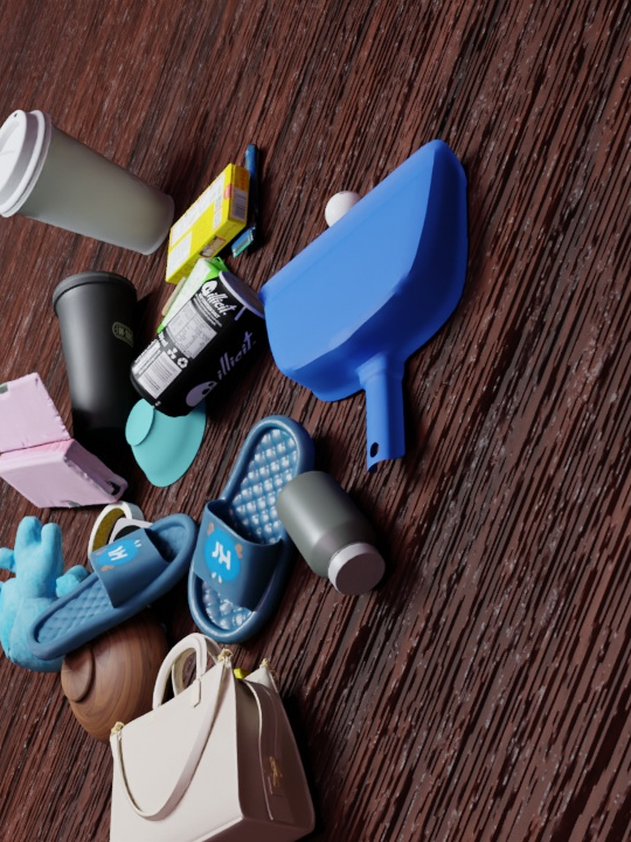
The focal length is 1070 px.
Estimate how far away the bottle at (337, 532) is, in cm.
87.5
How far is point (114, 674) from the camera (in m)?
1.055
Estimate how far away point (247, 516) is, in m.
0.935
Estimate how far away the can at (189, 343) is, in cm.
110.2
